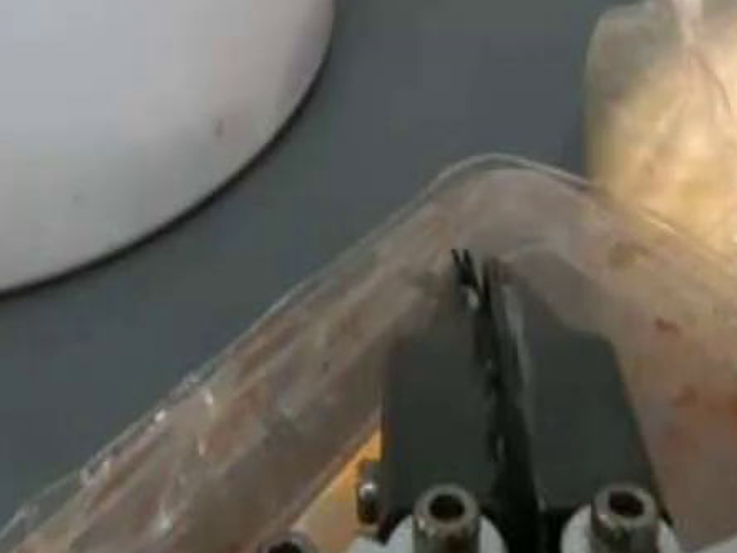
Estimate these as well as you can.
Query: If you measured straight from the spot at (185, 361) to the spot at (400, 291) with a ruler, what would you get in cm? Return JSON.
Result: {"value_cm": 5.1}
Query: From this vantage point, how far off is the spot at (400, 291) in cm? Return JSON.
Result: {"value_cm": 18.5}
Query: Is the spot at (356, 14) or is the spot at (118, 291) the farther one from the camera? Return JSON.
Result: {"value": "spot at (356, 14)"}
